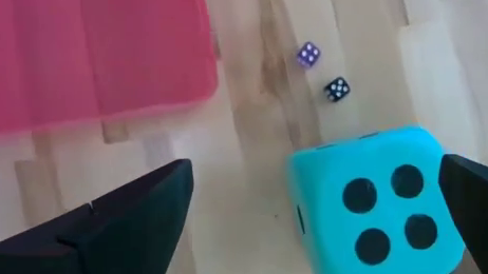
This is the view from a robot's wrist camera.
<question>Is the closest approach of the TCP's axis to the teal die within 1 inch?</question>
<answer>no</answer>
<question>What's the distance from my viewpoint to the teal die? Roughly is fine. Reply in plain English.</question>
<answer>Somewhere near 6 inches.</answer>
